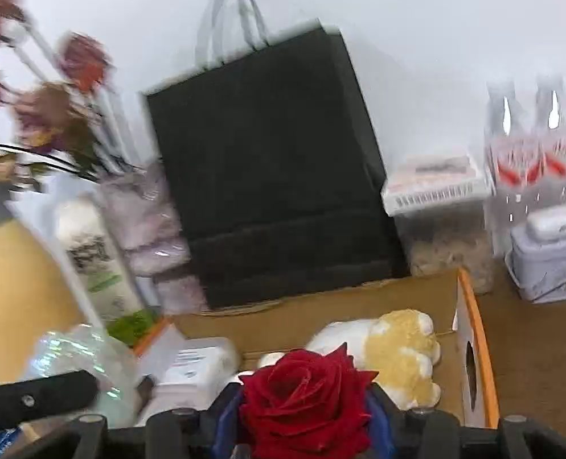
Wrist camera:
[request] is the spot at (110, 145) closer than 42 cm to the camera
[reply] No.
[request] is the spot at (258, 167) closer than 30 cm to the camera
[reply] No.
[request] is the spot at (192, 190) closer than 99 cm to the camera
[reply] Yes.
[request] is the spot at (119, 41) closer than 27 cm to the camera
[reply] No.
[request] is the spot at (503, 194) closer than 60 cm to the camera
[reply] Yes.
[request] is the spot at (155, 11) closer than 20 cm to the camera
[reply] No.
